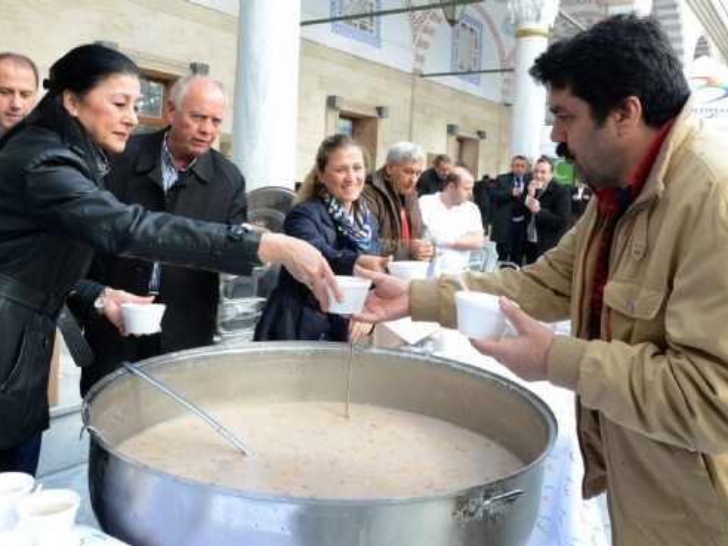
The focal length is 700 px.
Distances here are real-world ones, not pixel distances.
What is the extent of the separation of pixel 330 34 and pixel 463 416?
11.1m

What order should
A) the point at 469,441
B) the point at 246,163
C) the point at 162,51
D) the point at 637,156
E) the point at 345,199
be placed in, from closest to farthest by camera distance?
the point at 637,156, the point at 469,441, the point at 345,199, the point at 246,163, the point at 162,51

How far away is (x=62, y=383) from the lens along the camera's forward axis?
11.3ft

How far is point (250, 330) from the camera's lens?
405 cm

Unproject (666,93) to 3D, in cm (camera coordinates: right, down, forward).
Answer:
(56, -33, 132)

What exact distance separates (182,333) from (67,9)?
21.7 ft

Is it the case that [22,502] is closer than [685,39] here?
Yes

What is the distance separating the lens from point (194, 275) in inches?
102

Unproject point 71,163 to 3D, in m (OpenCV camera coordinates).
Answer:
(-0.63, -0.23, 1.47)

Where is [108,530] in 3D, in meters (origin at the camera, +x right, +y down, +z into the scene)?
(-0.41, 0.42, 1.11)

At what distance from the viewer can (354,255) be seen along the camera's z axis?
9.21ft

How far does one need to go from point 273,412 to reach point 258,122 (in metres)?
3.50

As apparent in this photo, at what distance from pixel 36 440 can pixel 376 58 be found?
40.0 feet

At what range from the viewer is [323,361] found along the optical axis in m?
1.73

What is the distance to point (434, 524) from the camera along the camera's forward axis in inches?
38.9

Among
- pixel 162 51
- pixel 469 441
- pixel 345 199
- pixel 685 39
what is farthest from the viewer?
pixel 685 39

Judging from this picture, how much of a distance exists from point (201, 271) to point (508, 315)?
156cm

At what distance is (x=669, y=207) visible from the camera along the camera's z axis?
4.12ft

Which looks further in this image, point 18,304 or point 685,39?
point 685,39

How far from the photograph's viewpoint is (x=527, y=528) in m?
1.19

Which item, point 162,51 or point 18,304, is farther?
point 162,51

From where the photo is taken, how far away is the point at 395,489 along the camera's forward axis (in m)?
1.31

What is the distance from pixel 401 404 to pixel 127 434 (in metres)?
0.68
